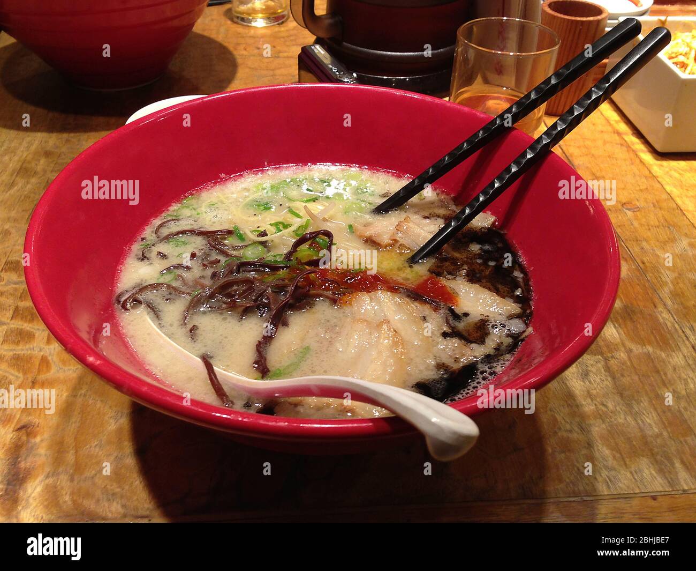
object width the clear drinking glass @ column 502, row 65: 6.9 cm
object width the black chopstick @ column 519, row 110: 0.7 cm
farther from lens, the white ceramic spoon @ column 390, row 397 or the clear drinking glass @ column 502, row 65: The clear drinking glass
